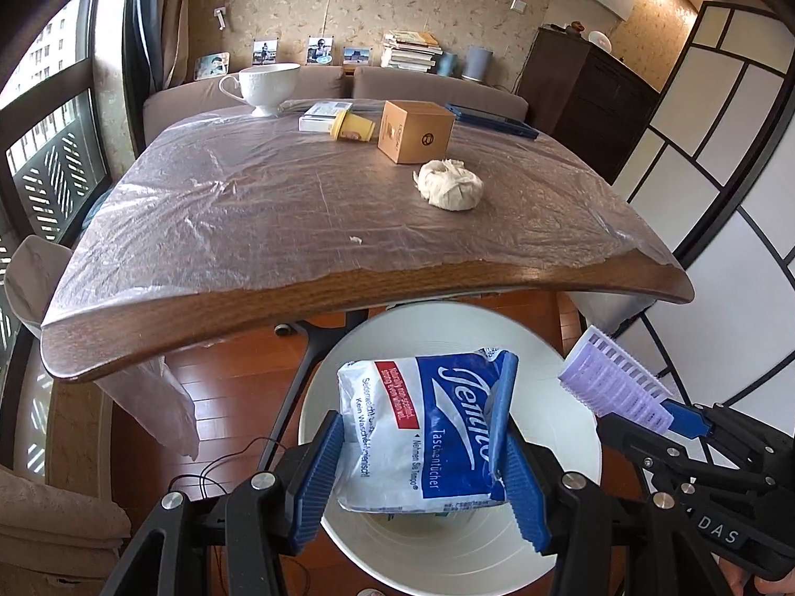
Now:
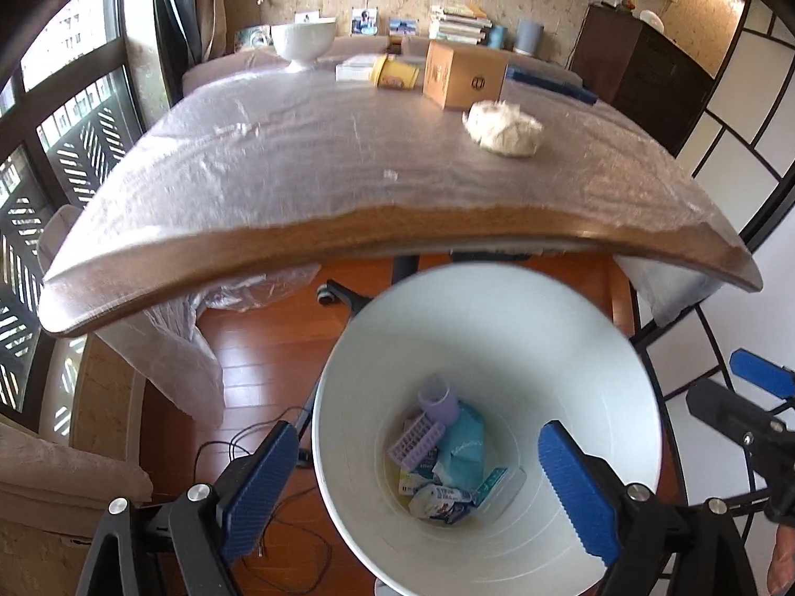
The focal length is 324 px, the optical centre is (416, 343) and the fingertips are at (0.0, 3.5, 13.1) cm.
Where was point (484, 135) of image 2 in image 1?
[432, 194]
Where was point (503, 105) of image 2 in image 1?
[449, 164]
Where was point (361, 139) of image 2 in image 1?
[328, 203]
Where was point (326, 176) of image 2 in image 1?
[303, 242]
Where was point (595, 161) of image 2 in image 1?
[530, 206]
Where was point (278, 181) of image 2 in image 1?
[263, 246]
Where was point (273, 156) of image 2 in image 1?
[253, 219]
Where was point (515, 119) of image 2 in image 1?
[458, 180]
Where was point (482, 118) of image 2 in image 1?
[430, 179]
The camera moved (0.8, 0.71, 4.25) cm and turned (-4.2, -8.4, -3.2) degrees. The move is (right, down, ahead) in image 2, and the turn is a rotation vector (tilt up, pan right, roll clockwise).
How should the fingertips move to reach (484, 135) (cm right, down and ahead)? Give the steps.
Match in image 1: (432, 194)
Lens distortion: too large to triangulate
Depth ≈ 18.0 cm
Right of the camera ≈ 4.6 cm
Down from the camera ≈ -13.9 cm
Offset = (right, down, depth) - fingertips = (4.6, -13.9, 18.0) - (0.0, 3.5, 13.1) = (4.6, -17.4, 4.9) cm
Between the fingers? no
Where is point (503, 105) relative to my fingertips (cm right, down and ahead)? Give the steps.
Match in image 1: (449, 164)
Lens distortion: too large to triangulate
Depth ≈ 18.7 cm
Right of the camera ≈ 6.5 cm
Down from the camera ≈ -17.8 cm
Offset = (right, down, depth) - fingertips = (6.5, -17.8, 18.7) - (0.0, 3.5, 13.1) = (6.5, -21.3, 5.6) cm
Between the fingers? no
